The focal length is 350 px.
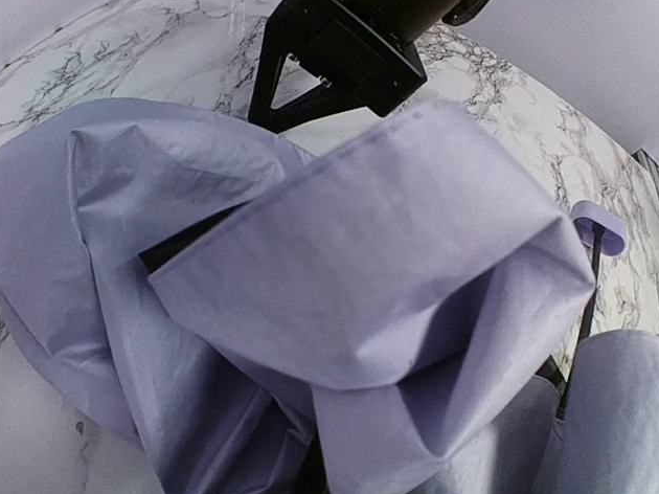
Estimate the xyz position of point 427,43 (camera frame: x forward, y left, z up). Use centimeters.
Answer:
(33.2, -10.6, 22.2)

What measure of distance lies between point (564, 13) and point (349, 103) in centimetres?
42.4

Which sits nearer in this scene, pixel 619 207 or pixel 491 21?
pixel 619 207

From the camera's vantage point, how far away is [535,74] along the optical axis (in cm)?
41.7

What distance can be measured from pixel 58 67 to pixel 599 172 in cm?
54.0

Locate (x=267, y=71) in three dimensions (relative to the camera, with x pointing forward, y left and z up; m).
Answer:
(0.165, 0.032, 0.090)

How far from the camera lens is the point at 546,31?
0.36 meters

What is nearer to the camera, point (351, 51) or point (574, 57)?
point (351, 51)

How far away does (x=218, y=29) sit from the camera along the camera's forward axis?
26.6 cm

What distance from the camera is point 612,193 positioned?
0.968 ft

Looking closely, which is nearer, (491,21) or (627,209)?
(627,209)

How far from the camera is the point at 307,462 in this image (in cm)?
7.1

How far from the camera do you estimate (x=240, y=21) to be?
27.8cm

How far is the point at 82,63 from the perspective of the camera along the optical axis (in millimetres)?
217

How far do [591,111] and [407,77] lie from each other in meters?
0.49

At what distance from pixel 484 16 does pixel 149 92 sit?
43.6 cm

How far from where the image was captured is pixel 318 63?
154 millimetres

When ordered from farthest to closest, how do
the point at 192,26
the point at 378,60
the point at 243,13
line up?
the point at 243,13 → the point at 192,26 → the point at 378,60

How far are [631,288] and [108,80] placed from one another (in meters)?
0.47

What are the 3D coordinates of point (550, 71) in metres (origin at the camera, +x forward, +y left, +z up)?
(0.404, -0.322, 0.259)

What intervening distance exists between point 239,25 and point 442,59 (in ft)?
0.68

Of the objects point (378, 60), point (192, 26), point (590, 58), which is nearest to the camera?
point (378, 60)

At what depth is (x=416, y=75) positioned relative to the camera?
0.13 metres
